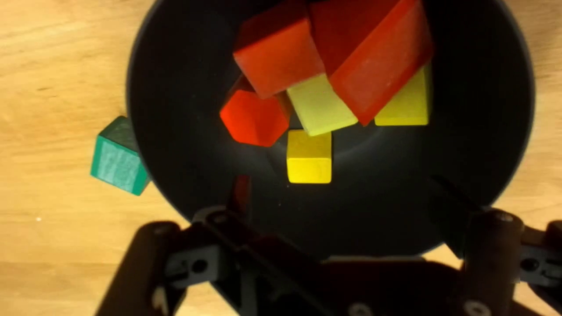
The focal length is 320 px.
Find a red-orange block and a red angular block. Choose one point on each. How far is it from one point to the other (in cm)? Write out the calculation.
Red-orange block: at (278, 59), depth ≈ 14.3 cm
Red angular block: at (254, 116), depth ≈ 17.5 cm
Difference in the image plane ≈ 2.5 cm
Depth difference = 17.5 - 14.3 = 3.2 cm
Total distance = √(difference in the image plane² + depth difference²) = √(2.5² + 3.2²) = 4.1 cm
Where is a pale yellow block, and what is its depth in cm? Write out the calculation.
Position in the image: (309, 148)
Edges: (286, 156), (331, 156)
Span in pixels = 331 - 286 = 45 px
Real span ≈ 2.7 cm
Distance from the camera = focal length · real span / span in pixels = 320 · 2.7 / 45 = 19.2 cm
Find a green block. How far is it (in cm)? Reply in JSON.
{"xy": [117, 168], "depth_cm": 22.0}
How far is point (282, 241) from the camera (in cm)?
9.5
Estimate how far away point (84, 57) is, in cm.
20.7
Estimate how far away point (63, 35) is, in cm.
20.0
